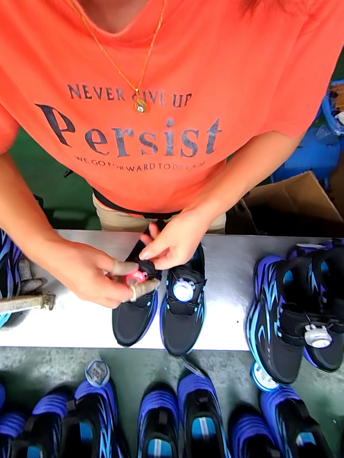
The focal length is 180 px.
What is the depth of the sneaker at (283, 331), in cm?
32.0
